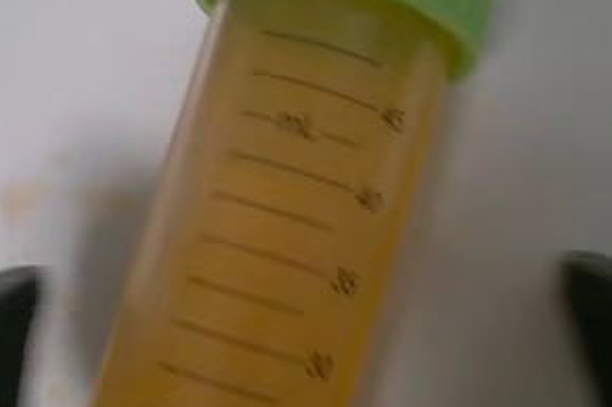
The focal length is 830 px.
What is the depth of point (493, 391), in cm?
10.4
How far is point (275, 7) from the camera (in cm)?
9.8
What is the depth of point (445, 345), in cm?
10.7
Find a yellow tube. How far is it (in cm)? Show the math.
Position in the image: (258, 401)
Edges: (126, 282), (370, 349)
Apparent size = √((370 − 126)² + (349 − 282)²) = 253 px
Real size ≈ 3.1 cm
Depth = focal length × real size ÷ apparent size = 830 × 3.1 ÷ 253 = 10.2 cm
